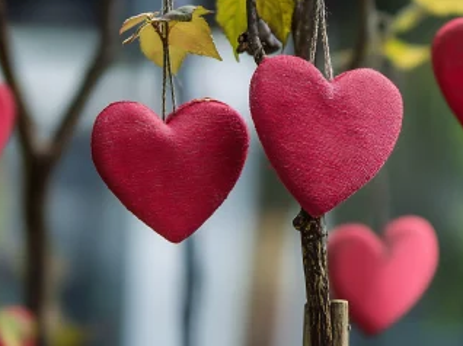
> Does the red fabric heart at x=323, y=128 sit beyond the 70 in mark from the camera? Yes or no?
no
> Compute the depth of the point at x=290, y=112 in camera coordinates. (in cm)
around 80.4 cm
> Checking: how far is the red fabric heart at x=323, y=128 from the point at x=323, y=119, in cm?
around 0.5 cm
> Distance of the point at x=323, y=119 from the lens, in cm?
around 81.6 cm
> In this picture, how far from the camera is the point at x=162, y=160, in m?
around 0.872 m
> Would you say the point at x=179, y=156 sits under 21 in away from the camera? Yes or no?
no
